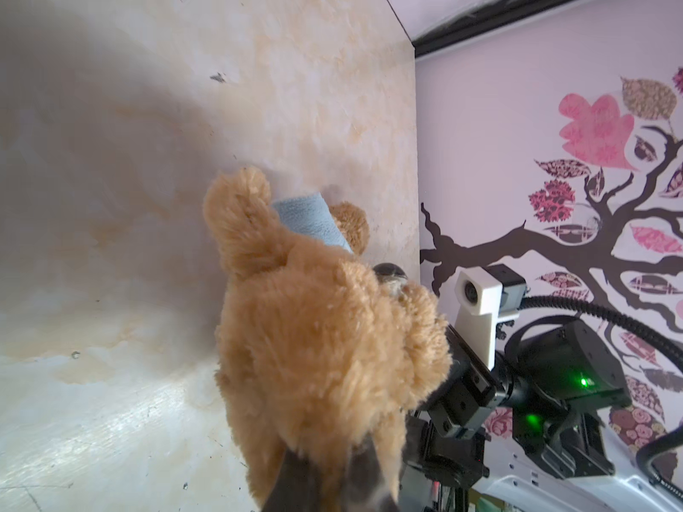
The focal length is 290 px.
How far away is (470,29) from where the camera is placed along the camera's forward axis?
0.68m

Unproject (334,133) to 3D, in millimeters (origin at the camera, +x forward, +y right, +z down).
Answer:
(380, -10, -155)

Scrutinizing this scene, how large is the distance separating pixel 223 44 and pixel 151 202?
0.467 ft

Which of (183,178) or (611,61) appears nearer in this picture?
(183,178)

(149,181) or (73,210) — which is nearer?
(73,210)

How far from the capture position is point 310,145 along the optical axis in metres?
0.33

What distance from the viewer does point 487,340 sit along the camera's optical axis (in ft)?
0.90

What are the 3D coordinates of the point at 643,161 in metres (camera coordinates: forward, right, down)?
(0.571, 0.573, -0.169)

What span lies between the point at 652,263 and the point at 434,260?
1.307ft

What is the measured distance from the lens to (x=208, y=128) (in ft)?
0.71

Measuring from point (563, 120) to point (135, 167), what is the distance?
0.78 meters

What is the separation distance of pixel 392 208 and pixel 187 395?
1.492 feet

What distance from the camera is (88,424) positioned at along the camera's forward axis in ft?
0.52

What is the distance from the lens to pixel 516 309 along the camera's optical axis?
26.9 centimetres

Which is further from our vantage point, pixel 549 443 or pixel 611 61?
pixel 611 61

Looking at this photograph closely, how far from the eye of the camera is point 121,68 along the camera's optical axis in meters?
0.17

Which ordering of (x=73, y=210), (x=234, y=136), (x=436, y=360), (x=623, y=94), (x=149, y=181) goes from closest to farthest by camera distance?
(x=436, y=360), (x=73, y=210), (x=149, y=181), (x=234, y=136), (x=623, y=94)

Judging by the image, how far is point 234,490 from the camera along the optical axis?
0.25m

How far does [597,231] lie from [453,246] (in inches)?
10.78

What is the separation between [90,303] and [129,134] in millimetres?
98

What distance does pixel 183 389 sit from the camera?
0.672 feet

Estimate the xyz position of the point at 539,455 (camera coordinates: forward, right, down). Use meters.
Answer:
(0.317, 0.204, 0.192)

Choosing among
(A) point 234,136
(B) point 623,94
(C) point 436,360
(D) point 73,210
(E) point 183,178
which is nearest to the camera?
(C) point 436,360
